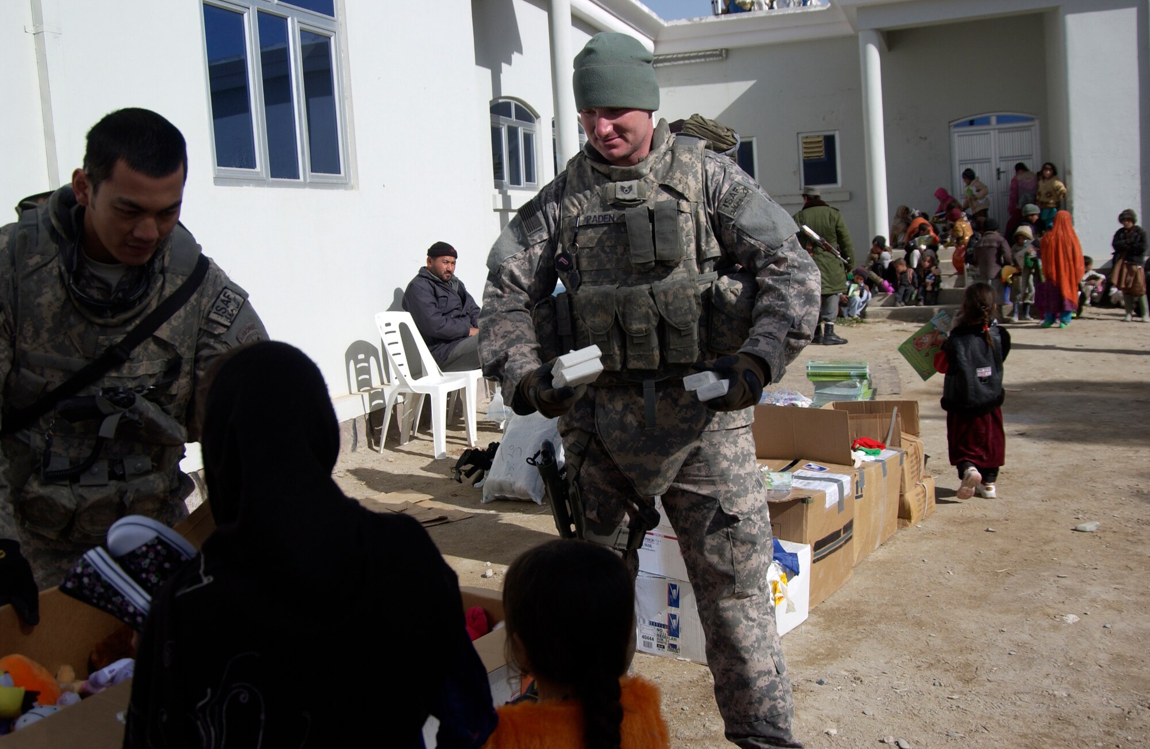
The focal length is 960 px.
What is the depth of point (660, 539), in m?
3.62
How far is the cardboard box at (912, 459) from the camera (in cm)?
521.1
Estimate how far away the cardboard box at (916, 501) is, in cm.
517.6
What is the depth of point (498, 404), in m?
7.54
